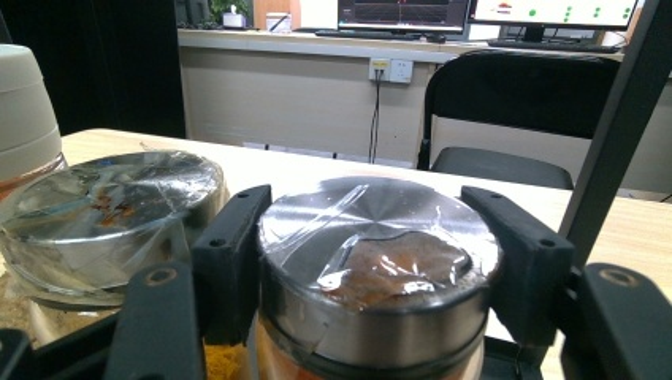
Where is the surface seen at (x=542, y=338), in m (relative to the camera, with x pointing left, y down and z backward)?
(-0.045, 0.032, -0.074)

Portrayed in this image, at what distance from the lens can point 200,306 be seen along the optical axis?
0.07m

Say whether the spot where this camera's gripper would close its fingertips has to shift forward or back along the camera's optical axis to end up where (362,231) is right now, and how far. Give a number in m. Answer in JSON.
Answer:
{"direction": "back", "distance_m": 0.033}

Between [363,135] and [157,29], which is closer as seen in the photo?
[157,29]

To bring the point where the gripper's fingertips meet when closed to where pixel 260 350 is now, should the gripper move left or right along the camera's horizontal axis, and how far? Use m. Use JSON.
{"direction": "left", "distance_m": 0.027}

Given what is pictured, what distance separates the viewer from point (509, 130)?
50.63 inches

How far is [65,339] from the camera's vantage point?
2.44 inches

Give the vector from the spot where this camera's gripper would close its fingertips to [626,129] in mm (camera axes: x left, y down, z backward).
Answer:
(-110, -32, -28)

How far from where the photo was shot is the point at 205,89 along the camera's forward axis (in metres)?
1.63

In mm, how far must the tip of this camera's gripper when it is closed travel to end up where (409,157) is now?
1446

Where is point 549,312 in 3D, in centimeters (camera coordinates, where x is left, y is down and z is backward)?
(-4.5, 2.6, -7.3)

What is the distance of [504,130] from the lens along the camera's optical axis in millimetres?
1292

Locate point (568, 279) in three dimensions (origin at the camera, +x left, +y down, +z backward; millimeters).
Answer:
(-48, 19, -71)

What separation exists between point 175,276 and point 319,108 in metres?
1.50

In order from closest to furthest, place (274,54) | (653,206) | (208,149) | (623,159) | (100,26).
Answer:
(623,159)
(653,206)
(208,149)
(100,26)
(274,54)

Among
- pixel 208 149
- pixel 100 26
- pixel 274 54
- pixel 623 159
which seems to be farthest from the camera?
pixel 274 54

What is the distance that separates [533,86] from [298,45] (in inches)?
38.87

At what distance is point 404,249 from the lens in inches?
2.92

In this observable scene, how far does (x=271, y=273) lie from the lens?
2.74 inches

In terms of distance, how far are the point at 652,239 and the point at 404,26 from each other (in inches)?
60.49

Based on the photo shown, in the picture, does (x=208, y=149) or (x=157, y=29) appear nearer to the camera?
(x=208, y=149)

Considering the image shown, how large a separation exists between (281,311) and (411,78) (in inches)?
55.87

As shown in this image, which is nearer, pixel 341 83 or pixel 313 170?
pixel 313 170

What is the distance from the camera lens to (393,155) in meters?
1.53

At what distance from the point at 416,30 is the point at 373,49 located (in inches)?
15.20

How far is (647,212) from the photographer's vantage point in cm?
36.5

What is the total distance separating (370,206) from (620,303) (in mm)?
52
